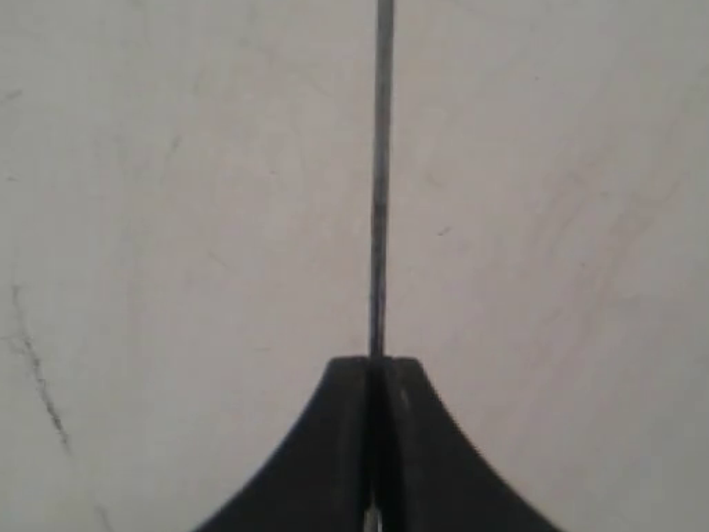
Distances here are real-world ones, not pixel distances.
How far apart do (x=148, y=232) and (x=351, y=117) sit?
72 mm

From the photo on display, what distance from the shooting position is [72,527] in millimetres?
263

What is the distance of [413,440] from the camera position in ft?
0.292

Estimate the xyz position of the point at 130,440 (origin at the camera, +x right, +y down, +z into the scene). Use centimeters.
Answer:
(-7.8, 6.1, 24.5)

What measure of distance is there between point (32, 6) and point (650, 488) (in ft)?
0.830

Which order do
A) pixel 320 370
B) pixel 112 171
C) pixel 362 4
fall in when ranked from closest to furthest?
pixel 362 4
pixel 112 171
pixel 320 370

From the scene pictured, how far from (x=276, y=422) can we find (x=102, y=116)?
116mm

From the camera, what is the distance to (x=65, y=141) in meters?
0.198

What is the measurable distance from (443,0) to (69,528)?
22.9 centimetres

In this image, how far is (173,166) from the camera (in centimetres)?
20.0

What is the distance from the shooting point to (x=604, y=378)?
0.751 feet

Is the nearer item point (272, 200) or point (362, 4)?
point (362, 4)

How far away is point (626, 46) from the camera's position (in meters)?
0.183

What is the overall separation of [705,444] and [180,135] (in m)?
0.204

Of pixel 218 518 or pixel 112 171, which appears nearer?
pixel 218 518

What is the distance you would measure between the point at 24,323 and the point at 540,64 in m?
0.179

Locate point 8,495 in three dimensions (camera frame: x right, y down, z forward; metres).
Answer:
(-0.125, 0.083, 0.257)

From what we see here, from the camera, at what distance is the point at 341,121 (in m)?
0.194

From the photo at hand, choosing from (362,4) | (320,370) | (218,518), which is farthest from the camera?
(320,370)

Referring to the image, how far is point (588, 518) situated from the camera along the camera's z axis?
256mm

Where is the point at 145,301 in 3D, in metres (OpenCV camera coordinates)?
(-0.067, 0.011, 0.220)

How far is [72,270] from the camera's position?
21.6 cm

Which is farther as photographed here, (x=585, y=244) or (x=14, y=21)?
(x=585, y=244)
